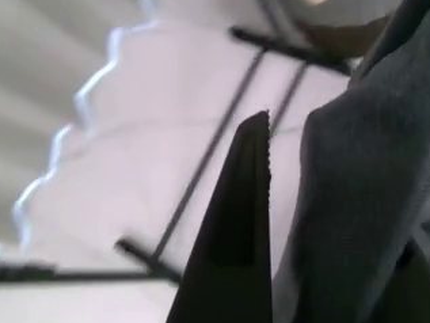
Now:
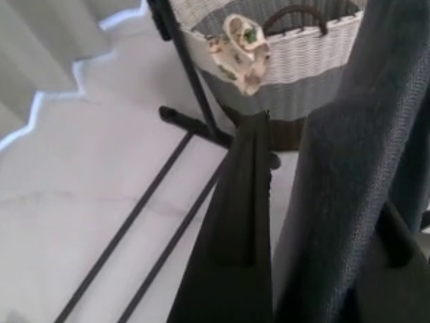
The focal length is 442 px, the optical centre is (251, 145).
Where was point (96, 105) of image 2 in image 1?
[169, 34]
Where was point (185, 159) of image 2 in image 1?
[261, 76]
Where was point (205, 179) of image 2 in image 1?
[285, 90]
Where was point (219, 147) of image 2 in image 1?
[293, 59]
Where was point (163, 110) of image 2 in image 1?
[233, 30]
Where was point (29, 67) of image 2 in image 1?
[101, 5]
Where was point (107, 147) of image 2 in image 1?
[185, 73]
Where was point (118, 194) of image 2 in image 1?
[202, 117]
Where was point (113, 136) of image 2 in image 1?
[189, 62]
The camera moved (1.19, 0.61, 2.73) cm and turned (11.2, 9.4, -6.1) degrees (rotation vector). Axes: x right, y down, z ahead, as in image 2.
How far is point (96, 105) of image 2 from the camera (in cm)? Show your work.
Same point in image 1: (169, 34)
Lens distortion: small
Without the rotation = (169, 34) rotated by (-11.2, -9.4, 6.1) degrees = (103, 108)
Disparity in x = 103 - 96 = 7 px, too small to triangulate
Depth ≈ 138.7 cm
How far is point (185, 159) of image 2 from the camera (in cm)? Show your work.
Same point in image 1: (261, 76)
Lens distortion: small
Without the rotation = (261, 76) rotated by (-11.2, -9.4, 6.1) degrees = (191, 160)
Disparity in x = 191 - 185 = 6 px, too small to triangulate
Depth ≈ 126.5 cm
